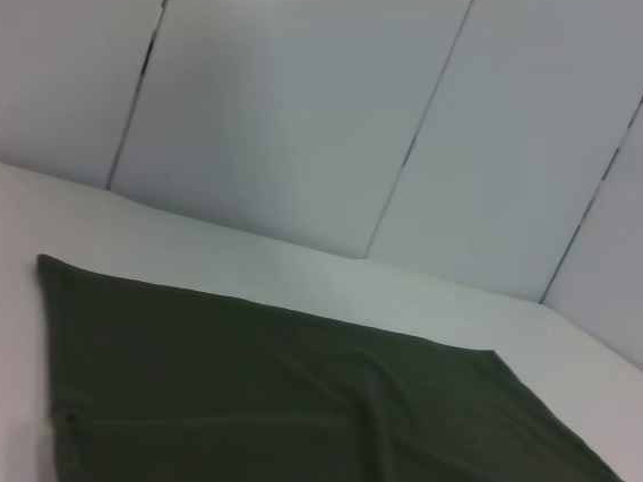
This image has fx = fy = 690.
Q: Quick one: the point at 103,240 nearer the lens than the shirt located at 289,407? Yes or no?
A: no
